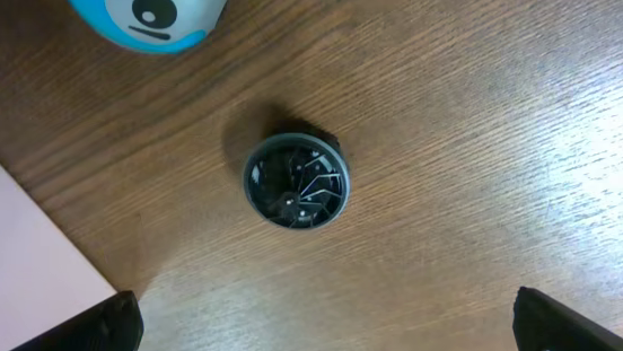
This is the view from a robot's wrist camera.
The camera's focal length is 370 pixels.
nearest to cam (the spot at pixel (x=431, y=227)|the spot at pixel (x=137, y=326)): The spot at pixel (x=137, y=326)
depth reading for the spot at pixel (x=519, y=97): 16.9 cm
the spot at pixel (x=152, y=113) distance from viewpoint: 19.7 cm
depth reading for the spot at pixel (x=270, y=94): 18.4 cm
3D dist the spot at pixel (x=122, y=116) to the spot at pixel (x=519, y=97): 20.3 cm
